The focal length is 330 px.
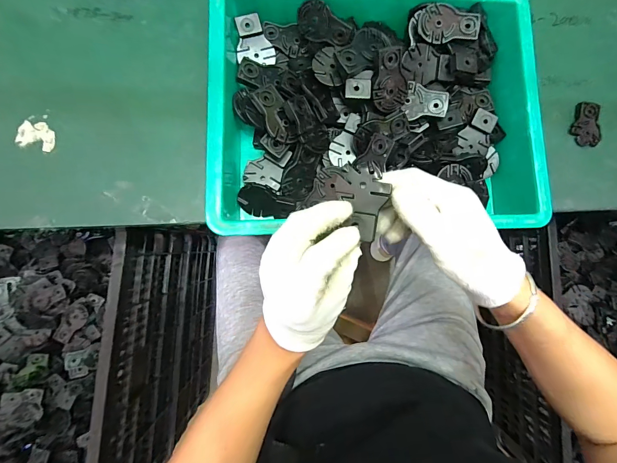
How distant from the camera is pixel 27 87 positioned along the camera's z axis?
385mm

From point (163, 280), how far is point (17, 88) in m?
0.414

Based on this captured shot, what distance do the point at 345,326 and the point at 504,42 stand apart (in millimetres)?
900

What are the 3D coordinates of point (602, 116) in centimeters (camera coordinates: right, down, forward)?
(40.3, -15.7, 40.4)

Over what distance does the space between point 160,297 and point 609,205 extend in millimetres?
767

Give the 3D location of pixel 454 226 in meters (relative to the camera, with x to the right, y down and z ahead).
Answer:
(0.110, -0.004, 0.239)

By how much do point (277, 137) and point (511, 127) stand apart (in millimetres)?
264

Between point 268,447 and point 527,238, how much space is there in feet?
1.837

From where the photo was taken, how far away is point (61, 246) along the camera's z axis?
2.169 feet

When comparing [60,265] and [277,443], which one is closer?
[277,443]

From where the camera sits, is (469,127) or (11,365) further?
(11,365)

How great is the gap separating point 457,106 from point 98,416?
631 millimetres

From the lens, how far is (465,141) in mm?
356

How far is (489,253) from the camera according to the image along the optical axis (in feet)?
0.778

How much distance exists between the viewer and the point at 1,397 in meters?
0.616

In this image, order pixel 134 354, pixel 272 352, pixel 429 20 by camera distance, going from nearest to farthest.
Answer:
pixel 272 352 < pixel 429 20 < pixel 134 354

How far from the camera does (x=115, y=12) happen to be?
0.397 meters

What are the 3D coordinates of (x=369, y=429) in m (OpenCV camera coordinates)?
(0.060, 0.183, 0.319)

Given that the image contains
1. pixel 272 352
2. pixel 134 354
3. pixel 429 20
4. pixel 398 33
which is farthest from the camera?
pixel 134 354

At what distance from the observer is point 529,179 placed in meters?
0.330

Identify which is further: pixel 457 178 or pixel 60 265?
pixel 60 265

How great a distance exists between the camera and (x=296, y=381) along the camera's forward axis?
0.479 metres

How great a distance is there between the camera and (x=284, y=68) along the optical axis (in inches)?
14.66
